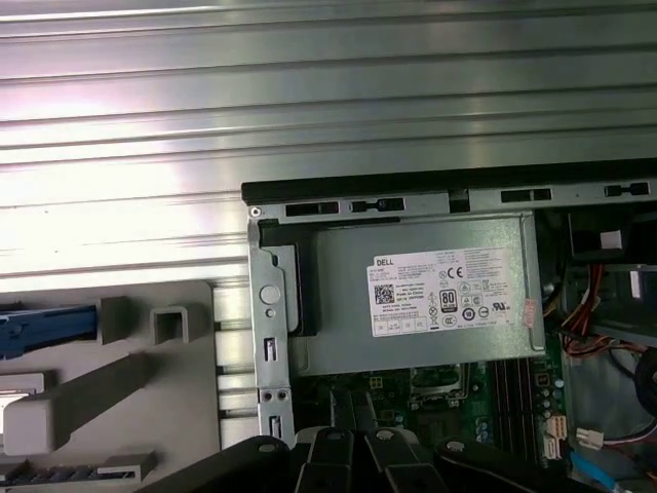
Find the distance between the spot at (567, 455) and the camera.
0.344 meters
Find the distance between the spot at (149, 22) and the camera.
0.380 meters
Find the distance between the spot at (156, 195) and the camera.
0.373 meters
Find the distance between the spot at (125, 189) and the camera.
0.372 meters
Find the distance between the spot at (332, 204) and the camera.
0.208 meters
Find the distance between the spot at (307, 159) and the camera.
0.378 meters
